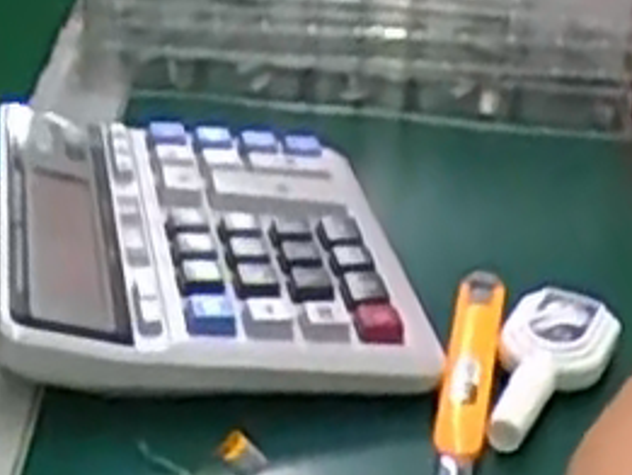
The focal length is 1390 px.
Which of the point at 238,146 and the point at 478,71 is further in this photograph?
the point at 478,71

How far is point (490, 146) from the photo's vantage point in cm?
71.7

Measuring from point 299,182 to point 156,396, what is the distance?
0.138m

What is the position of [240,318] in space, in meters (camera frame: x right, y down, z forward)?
(-0.026, 0.028, 0.478)

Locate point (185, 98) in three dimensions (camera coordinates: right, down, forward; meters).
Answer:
(-0.068, -0.072, 0.724)

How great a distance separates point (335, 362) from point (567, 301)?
0.097 m

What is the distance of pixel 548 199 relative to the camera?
0.720m

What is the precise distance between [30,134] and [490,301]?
0.196 metres

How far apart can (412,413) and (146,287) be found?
10.4cm

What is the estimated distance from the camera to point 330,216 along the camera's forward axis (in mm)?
555

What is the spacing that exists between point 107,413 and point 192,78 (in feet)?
0.984

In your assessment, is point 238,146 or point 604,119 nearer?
point 238,146

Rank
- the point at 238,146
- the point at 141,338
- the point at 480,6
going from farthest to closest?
1. the point at 480,6
2. the point at 238,146
3. the point at 141,338

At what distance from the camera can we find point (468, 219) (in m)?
0.709

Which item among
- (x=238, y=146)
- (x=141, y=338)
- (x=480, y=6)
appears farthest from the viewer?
(x=480, y=6)

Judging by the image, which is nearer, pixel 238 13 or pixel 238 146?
pixel 238 146

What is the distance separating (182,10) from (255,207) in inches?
7.73

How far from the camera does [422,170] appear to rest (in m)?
0.714

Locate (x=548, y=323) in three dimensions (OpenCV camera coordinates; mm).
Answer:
(85, 32, 506)

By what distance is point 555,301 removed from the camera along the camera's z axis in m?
0.518

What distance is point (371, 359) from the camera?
19.07 inches

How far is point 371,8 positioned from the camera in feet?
2.316

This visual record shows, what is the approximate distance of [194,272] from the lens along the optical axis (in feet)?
1.642
